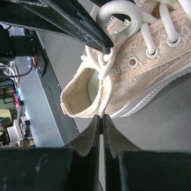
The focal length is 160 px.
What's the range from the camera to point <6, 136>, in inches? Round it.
43 in
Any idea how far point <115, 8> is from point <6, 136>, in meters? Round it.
1.22 m
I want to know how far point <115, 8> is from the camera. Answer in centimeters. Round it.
8 cm
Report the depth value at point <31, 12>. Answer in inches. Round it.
4 in
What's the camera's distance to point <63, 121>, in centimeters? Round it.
45 cm
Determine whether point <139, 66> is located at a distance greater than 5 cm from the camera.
yes
